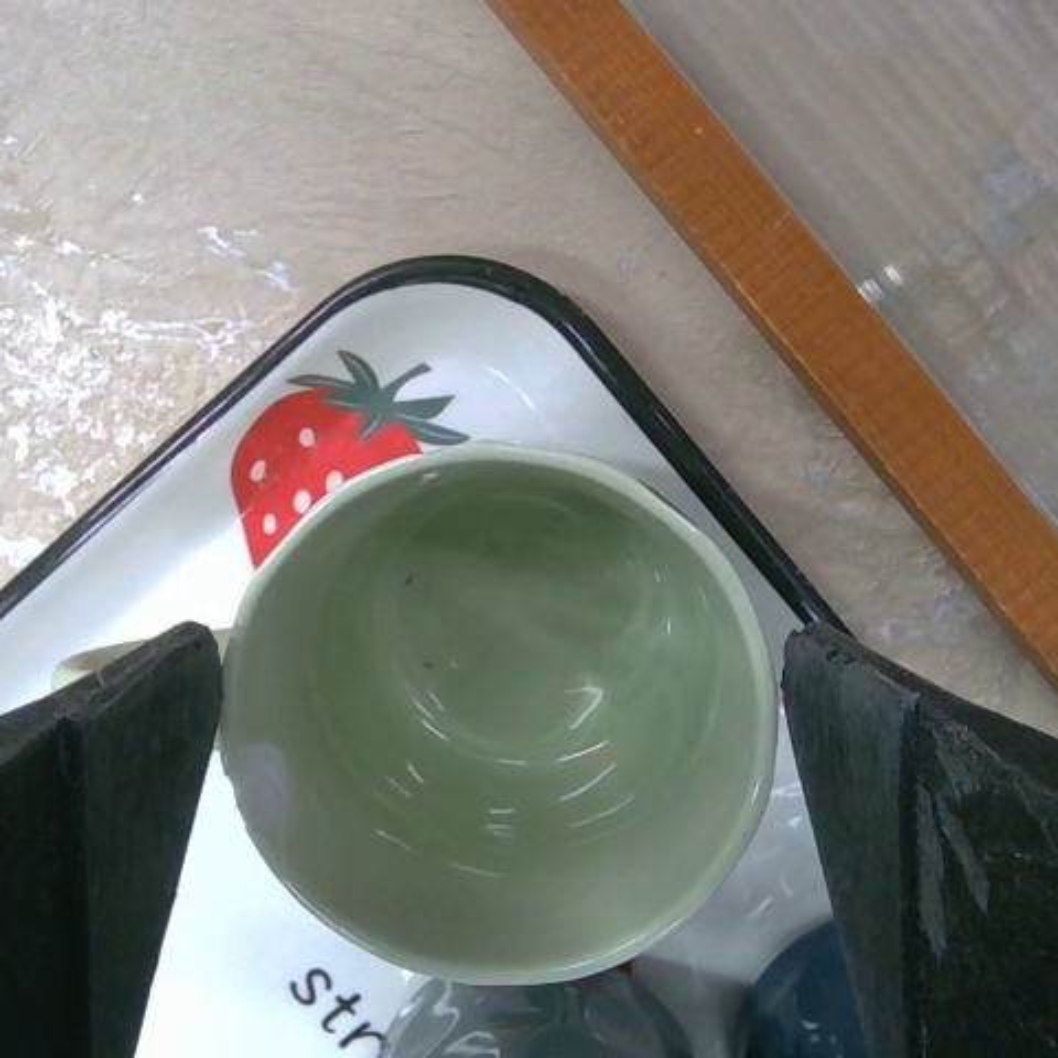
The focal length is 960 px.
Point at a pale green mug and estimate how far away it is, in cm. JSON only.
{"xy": [503, 706], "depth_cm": 19.9}
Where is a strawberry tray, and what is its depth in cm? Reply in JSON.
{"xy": [450, 351], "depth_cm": 22.8}
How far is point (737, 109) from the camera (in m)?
0.221
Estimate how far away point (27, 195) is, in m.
0.237
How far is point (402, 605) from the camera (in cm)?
19.7
